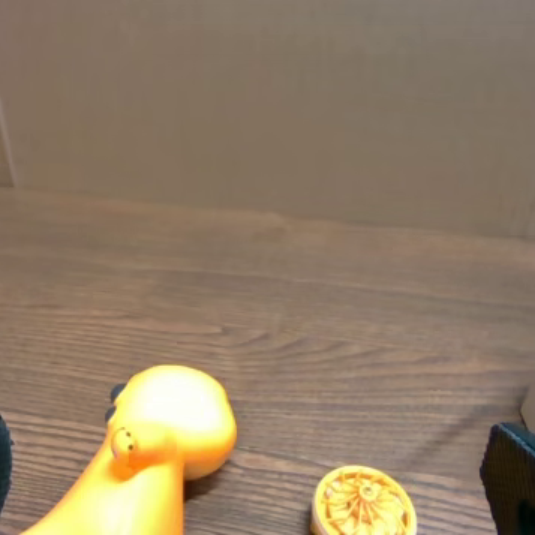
(1) If a flashlight at the yellow disc were aimed straight at the orange toy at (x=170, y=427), which way across the photo would its beam point, left or right?
Solution: Left.
(2) From the camera's view, would pushing the yellow disc on its left side make it slide toward the orange toy?
Solution: No.
